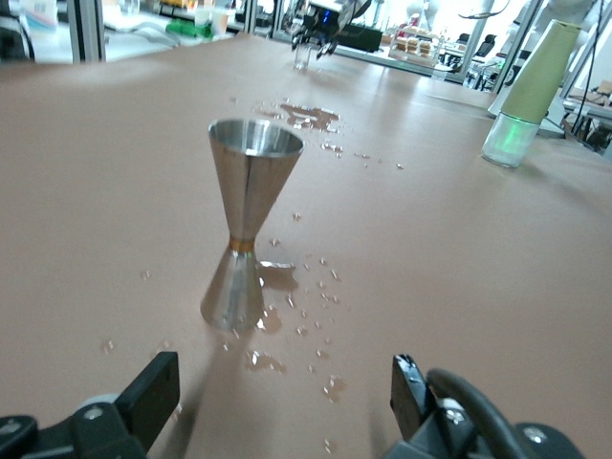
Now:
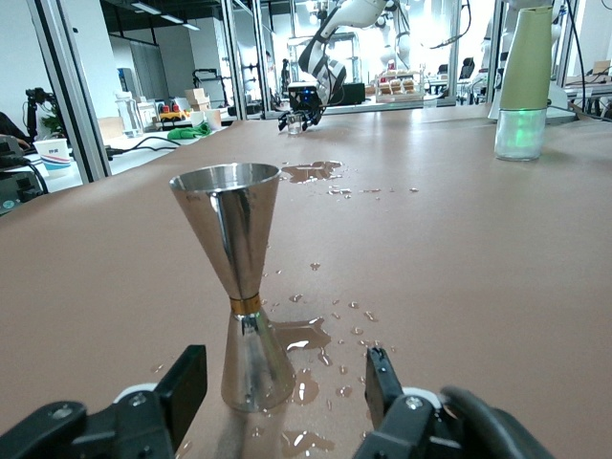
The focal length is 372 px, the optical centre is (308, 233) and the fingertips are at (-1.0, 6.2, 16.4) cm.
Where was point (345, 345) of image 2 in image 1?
[309, 294]
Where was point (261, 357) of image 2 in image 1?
[243, 289]
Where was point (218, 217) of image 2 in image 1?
[245, 174]
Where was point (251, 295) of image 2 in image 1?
[249, 238]
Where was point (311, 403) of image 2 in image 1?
[273, 334]
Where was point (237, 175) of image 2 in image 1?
[266, 135]
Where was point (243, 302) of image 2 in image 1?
[241, 242]
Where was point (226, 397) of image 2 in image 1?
[205, 313]
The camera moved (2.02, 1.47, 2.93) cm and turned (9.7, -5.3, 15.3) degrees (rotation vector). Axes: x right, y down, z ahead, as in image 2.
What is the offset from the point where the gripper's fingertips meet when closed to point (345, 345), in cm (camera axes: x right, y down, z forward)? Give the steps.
Same point in image 1: (309, 294)
Lens distortion: small
Without the rotation = (309, 294) rotated by (-9.7, 5.3, -15.3) degrees = (370, 354)
Shift in x = 370 − 345 = 25 px
Pixels from centre = 370 − 308 = 62 px
Depth = (focal length × move right − pixels from centre × move ahead) / shift = (372 × 2.02 − 62 × 2.93) / 25 = (751.44 − 181.66) / 25 = 569.78 / 25 = 22.8 cm
Right of the camera = (x − centre x) × depth / focal length = (345 − 308) × 22.8 / 372 = 2.3 cm
Down from the camera = (y − centre y) × depth / focal length = (345 − 233) × 22.8 / 372 = 6.9 cm
From the fingertips = (right, down, depth) − fingertips = (2.3, 6.9, 22.8) − (-1.0, 6.2, 16.4) = (3.3, 0.7, 6.4) cm
Would closing now pinch that exact spot? no
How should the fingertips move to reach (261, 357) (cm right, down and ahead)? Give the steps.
Same point in image 1: (243, 289)
Lens distortion: small
Without the rotation = (243, 289) rotated by (-9.7, 5.3, -15.3) degrees = (302, 365)
Shift in x = 302 − 261 = 41 px
Pixels from centre = 302 − 308 = -6 px
Depth = (focal length × move right − pixels from centre × move ahead) / shift = (372 × 2.02 − (-6) × 2.93) / 41 = (751.44 − (-17.58)) / 41 = 769.02 / 41 = 18.8 cm
Right of the camera = (x − centre x) × depth / focal length = (261 − 308) × 18.8 / 372 = -2.4 cm
Down from the camera = (y − centre y) × depth / focal length = (357 − 233) × 18.8 / 372 = 6.3 cm
From the fingertips = (right, down, depth) − fingertips = (-2.4, 6.3, 18.8) − (-1.0, 6.2, 16.4) = (-1.4, 0.1, 2.4) cm
Would closing now pinch that exact spot? no
